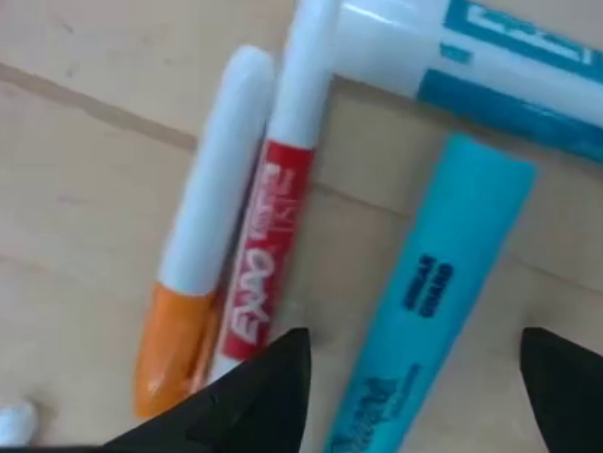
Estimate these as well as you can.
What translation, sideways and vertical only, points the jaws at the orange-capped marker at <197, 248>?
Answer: 4.7 centimetres left and 2.4 centimetres up
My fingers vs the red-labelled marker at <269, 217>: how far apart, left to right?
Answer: 3.1 centimetres left
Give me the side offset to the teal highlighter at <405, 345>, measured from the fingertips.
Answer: 0.4 centimetres left
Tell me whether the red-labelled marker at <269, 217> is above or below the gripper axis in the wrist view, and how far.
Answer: 3.1 centimetres up
